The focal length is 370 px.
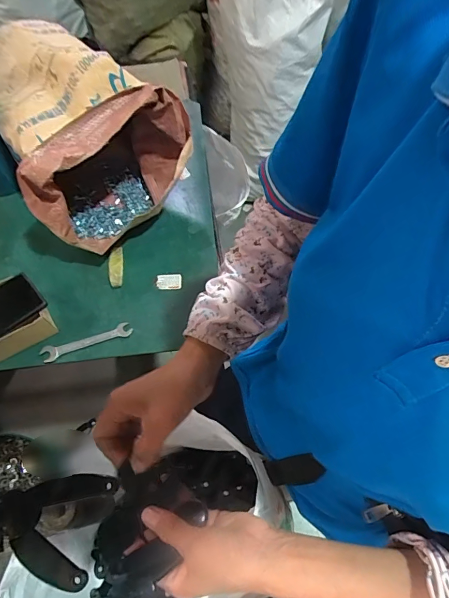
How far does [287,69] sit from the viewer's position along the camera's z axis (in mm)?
1282

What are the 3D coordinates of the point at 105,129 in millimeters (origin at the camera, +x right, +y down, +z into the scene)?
(-167, -235, 591)

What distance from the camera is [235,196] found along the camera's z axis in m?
1.06

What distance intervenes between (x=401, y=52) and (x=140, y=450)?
311mm

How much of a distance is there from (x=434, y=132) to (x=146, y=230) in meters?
0.60

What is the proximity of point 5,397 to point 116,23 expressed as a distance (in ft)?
4.28

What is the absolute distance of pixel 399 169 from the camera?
181 mm

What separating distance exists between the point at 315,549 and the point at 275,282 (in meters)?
0.25

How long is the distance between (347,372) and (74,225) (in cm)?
59.3

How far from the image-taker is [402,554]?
275mm

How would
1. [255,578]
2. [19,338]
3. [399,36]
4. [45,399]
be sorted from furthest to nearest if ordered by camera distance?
[45,399], [19,338], [255,578], [399,36]

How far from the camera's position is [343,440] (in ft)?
0.91

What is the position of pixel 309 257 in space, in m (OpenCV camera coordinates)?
(0.057, -0.025, 0.249)

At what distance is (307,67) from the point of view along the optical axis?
1.30 meters

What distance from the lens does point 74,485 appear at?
28.0 cm

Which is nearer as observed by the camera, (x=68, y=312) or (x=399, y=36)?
(x=399, y=36)

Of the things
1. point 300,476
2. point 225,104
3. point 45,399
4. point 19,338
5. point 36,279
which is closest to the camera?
point 300,476

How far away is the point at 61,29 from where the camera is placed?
2.264 ft

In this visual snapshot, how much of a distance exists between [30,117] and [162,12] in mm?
1229

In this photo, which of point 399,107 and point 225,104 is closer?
point 399,107

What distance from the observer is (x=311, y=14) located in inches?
42.51

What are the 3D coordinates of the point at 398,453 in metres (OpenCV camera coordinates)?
(0.113, 0.101, 0.218)

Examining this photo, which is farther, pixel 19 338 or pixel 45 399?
pixel 45 399
